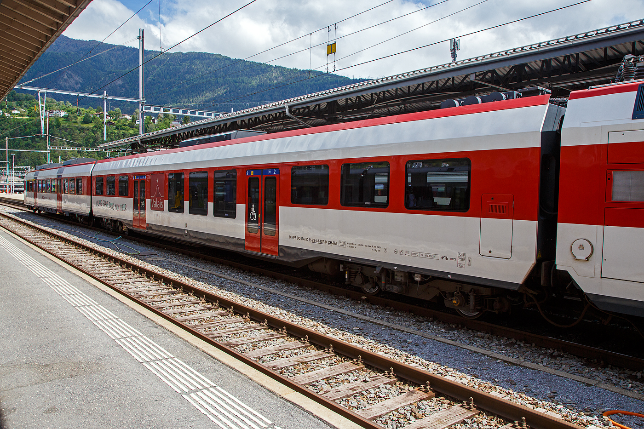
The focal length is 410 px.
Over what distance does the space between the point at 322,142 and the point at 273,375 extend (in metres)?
4.90

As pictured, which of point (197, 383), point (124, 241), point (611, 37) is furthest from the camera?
point (124, 241)

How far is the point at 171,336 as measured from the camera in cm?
580

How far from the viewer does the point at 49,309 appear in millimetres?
6844

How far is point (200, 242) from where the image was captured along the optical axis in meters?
12.2

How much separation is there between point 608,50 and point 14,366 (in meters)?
13.0

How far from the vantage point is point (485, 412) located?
392cm

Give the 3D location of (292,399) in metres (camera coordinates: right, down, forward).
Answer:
(-0.29, 1.80, 4.03)

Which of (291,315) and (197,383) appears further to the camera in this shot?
(291,315)

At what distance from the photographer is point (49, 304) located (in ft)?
23.5

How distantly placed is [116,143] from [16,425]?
29.9m

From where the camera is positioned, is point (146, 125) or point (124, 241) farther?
point (146, 125)

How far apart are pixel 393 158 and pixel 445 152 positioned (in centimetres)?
93

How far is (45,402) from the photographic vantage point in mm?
3926

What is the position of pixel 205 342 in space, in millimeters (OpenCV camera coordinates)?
(-1583, 1742, 5629)

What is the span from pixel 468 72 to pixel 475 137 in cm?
584

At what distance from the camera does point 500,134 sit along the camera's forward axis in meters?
5.64

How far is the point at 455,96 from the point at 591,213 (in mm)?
9437

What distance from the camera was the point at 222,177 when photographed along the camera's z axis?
11.0m

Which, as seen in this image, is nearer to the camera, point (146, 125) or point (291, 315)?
point (291, 315)

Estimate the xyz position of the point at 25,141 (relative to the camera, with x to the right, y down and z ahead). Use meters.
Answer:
(-56.89, -14.06, 79.69)

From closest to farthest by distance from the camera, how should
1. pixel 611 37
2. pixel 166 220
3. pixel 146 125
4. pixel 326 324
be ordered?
pixel 326 324 → pixel 611 37 → pixel 166 220 → pixel 146 125

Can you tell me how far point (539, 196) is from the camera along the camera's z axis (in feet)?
17.4
